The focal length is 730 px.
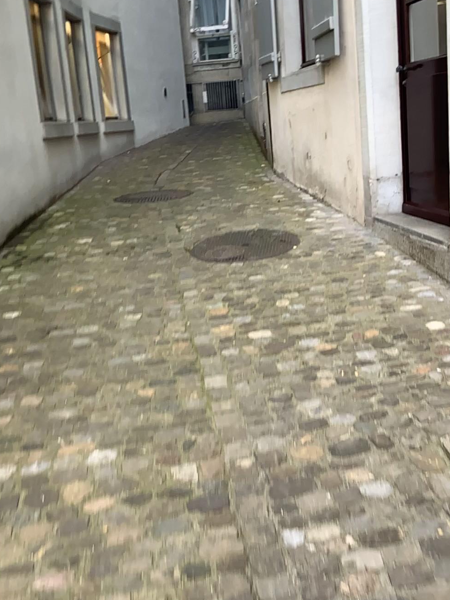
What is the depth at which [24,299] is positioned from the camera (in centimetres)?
418

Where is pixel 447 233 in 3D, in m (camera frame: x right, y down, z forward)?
(1.14, -0.34, 3.72)

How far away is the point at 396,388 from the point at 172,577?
3.84ft

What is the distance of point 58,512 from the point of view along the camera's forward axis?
87.9 inches

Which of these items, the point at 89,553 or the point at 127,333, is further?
the point at 127,333

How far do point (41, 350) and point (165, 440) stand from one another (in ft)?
3.65

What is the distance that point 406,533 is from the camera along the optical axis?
1969 millimetres

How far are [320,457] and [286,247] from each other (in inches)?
94.1

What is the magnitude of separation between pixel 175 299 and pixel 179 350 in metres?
0.68

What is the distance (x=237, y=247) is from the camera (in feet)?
15.4

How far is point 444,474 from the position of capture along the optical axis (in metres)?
2.17

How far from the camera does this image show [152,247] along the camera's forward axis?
492cm

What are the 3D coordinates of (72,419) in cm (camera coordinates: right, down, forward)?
(-57, 45, 277)

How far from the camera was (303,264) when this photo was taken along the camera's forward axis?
4.23 m

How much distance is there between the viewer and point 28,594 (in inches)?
75.3

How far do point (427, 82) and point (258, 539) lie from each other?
129 inches

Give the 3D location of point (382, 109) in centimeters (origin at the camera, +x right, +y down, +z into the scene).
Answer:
(98, -119, 455)

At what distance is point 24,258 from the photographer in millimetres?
5029

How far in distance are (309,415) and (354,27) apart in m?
3.05
